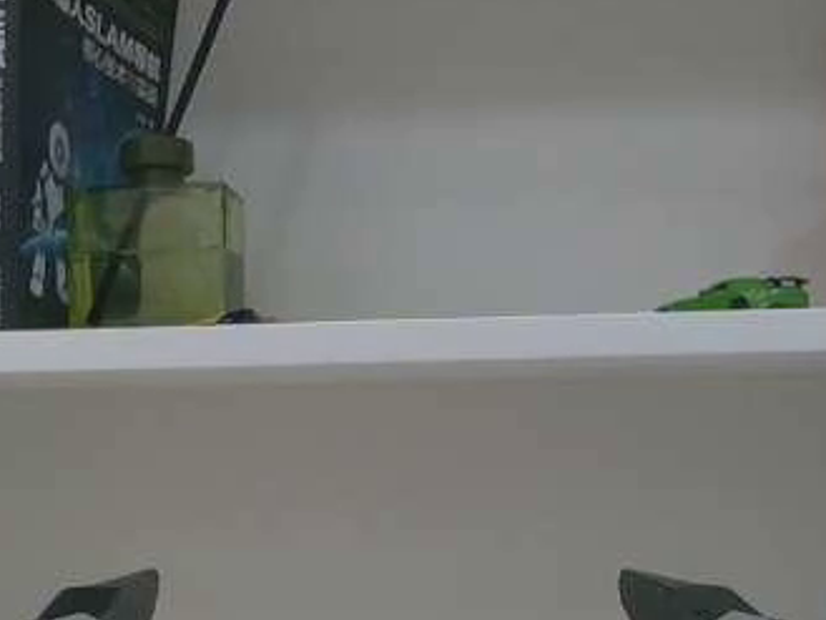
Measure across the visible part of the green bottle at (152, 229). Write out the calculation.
True span ~ 9.2 cm
Opposite edges: (74, 229), (242, 229)
Apparent span = 242 - 74 = 168 px
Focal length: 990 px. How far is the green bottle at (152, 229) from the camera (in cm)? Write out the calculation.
Distance = focal length * true span / apparent span = 990 * 9.2 / 168 = 54.2 cm
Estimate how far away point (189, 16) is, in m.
0.672
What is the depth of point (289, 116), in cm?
66.6
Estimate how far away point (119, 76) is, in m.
0.603
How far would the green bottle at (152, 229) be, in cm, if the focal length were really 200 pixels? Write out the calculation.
Distance = focal length * true span / apparent span = 200 * 9.2 / 168 = 11.0 cm
